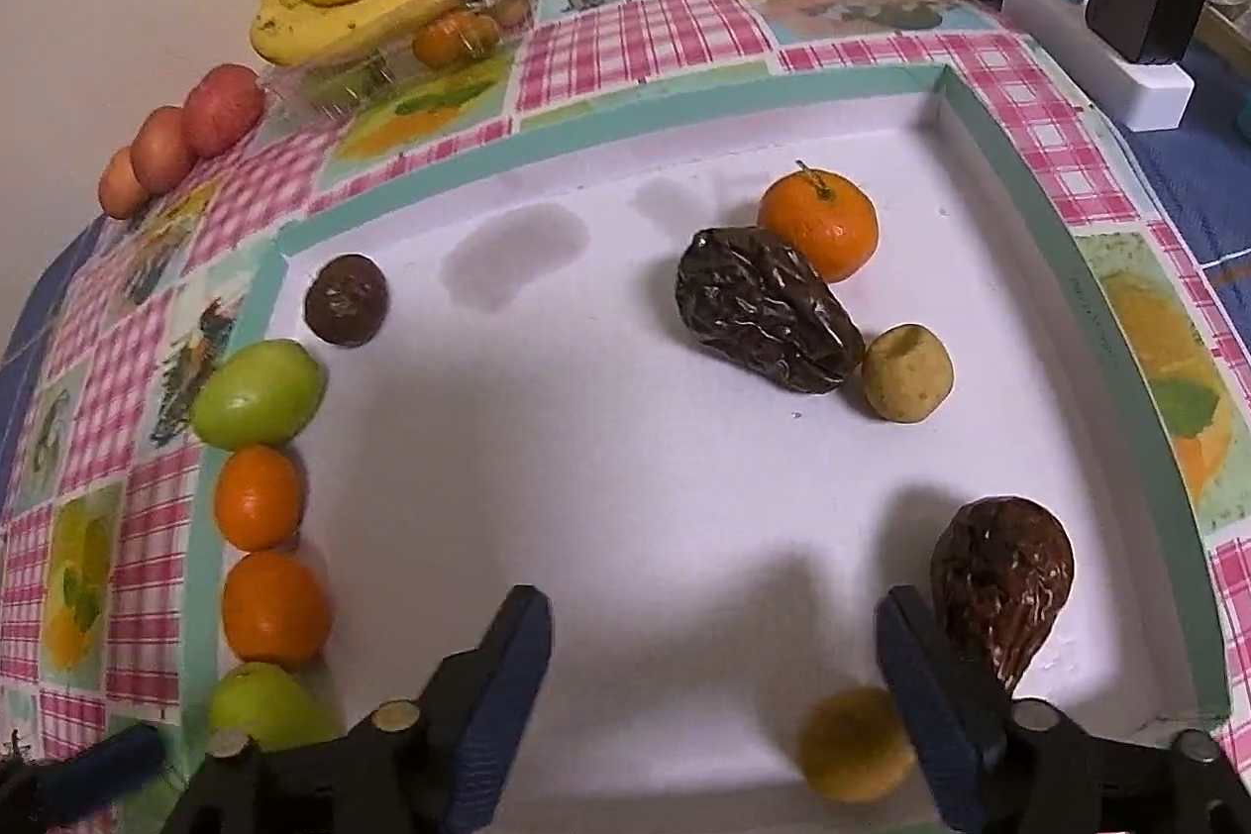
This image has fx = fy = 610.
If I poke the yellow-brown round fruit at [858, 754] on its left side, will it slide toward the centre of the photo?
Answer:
no
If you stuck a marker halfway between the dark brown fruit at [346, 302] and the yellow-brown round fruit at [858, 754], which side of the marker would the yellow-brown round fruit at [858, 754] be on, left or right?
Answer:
right
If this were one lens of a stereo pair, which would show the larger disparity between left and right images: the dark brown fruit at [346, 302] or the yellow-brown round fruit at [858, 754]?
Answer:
the yellow-brown round fruit
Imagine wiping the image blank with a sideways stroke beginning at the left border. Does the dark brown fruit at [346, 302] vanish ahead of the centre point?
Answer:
yes
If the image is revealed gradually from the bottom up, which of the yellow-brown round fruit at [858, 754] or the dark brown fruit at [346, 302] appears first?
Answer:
the yellow-brown round fruit
